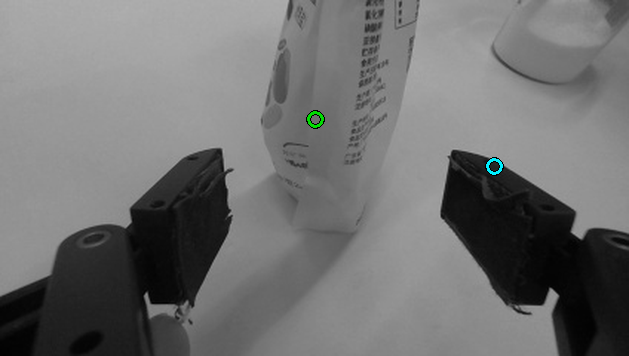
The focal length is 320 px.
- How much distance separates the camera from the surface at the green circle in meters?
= 0.106
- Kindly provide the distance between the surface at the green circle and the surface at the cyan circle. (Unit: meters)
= 0.055
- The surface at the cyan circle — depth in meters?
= 0.090
